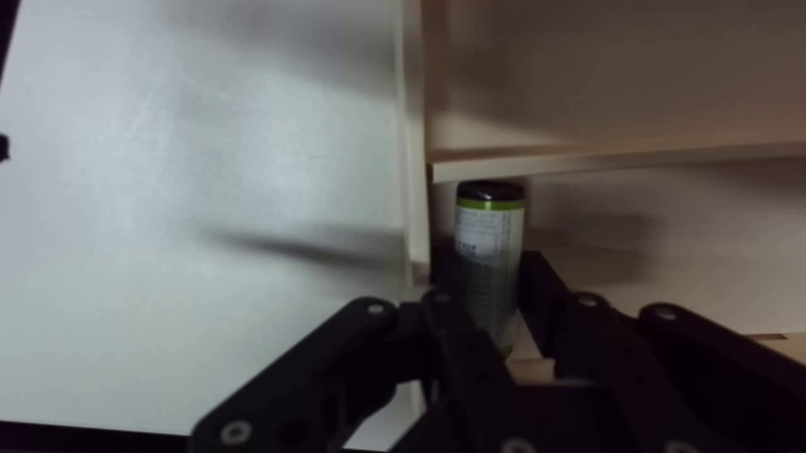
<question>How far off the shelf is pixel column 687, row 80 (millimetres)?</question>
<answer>0mm</answer>
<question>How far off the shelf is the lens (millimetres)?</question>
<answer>169mm</answer>
